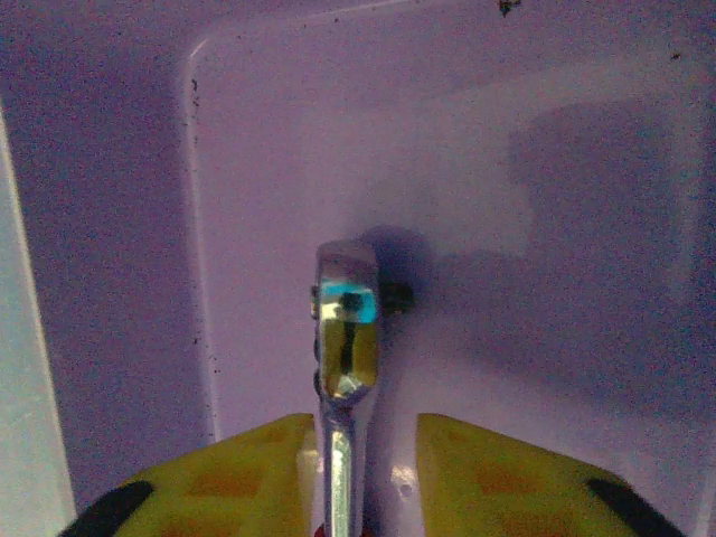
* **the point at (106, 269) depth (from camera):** 0.11 m.
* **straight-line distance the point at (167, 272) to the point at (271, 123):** 0.05 m.
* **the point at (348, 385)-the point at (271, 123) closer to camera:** The point at (348, 385).
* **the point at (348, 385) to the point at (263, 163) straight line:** 0.07 m.
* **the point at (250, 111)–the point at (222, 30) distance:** 0.02 m.
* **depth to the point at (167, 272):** 0.13 m.
